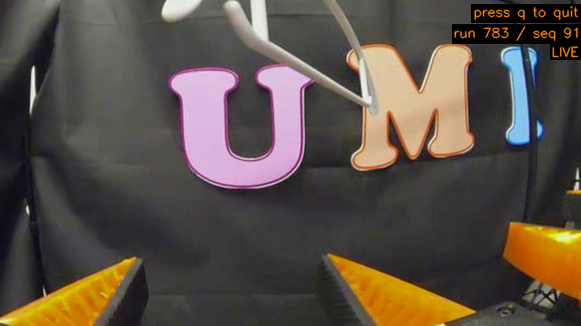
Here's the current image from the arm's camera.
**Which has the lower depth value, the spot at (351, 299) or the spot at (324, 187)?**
Going with the spot at (351, 299).

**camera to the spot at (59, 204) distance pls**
Estimated at 24.3 inches.

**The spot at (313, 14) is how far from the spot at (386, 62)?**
~7.8 inches

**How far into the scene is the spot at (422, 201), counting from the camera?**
29.5 inches, roughly.

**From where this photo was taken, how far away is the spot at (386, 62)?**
It's 27.8 inches away.

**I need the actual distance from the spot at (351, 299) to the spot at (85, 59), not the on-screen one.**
Estimated: 29.7 inches.

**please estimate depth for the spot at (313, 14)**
The spot at (313, 14) sits about 27.3 inches away.

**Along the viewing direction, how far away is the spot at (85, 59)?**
24.6 inches.

